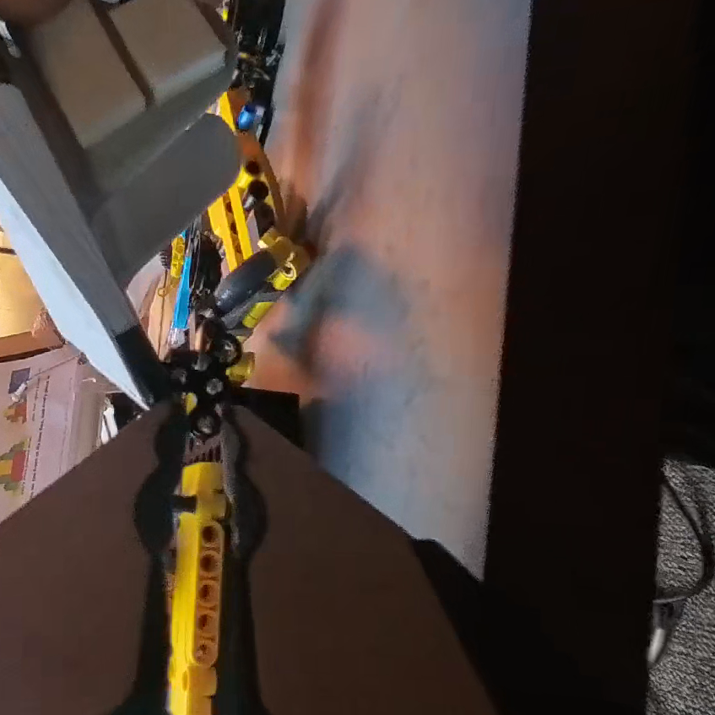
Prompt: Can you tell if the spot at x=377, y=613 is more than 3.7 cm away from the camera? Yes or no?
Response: yes

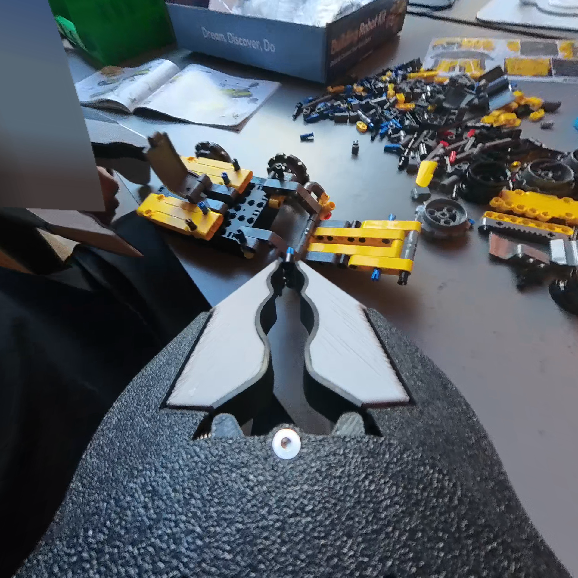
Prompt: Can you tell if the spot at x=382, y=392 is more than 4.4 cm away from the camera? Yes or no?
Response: yes

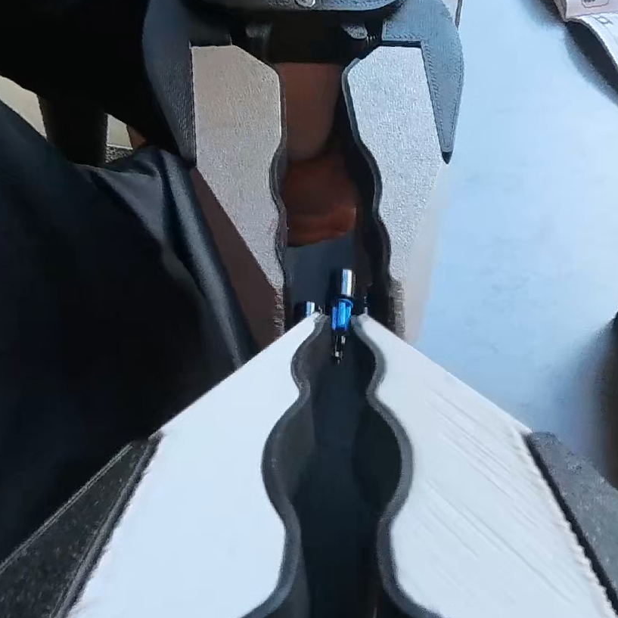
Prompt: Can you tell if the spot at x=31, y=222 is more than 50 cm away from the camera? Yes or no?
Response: no

